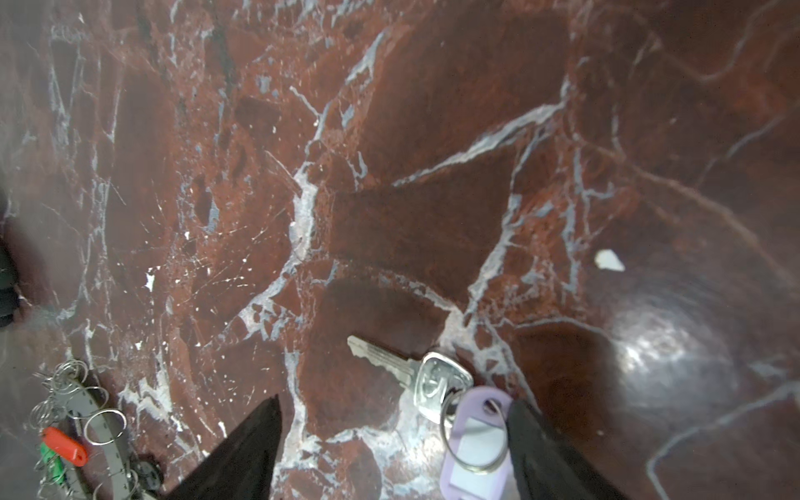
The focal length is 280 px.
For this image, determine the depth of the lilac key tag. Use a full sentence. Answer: The range from the camera to the lilac key tag is 10.3 centimeters.
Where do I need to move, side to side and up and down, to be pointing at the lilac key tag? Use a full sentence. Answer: Getting the TCP in line with the lilac key tag takes 3.2 centimeters right and 2.9 centimeters down.
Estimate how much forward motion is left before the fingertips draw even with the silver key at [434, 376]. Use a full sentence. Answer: The silver key at [434, 376] lies ahead of the gripper tips, along the gripper axis, by 1.6 centimeters.
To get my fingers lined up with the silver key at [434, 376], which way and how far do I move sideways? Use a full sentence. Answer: Centering the tool tip on the silver key at [434, 376] calls for a sideways translation of 1.9 centimeters right.
